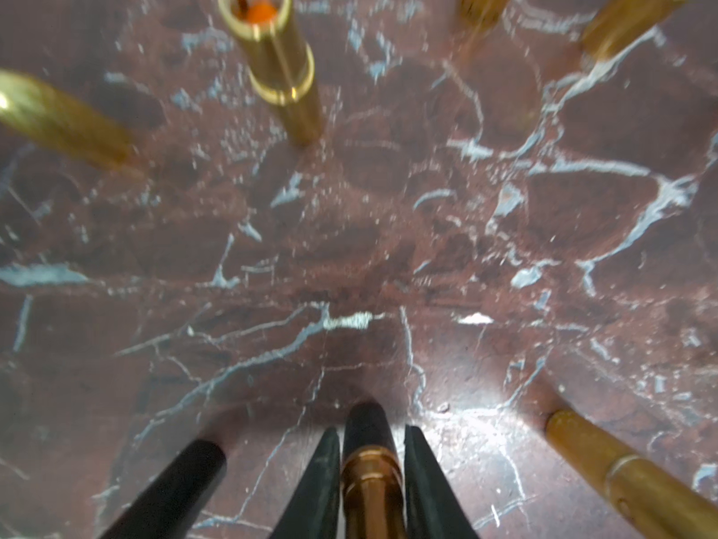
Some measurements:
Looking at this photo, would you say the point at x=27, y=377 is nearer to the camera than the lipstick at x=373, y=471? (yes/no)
No.

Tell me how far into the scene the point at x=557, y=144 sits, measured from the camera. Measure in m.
0.126 meters.

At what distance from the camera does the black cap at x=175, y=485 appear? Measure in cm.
10.5 centimeters.

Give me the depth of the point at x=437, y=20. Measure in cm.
12.6 centimeters.

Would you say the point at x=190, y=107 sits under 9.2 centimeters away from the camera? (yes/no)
No.

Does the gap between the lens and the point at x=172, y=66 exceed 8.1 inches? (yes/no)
No.

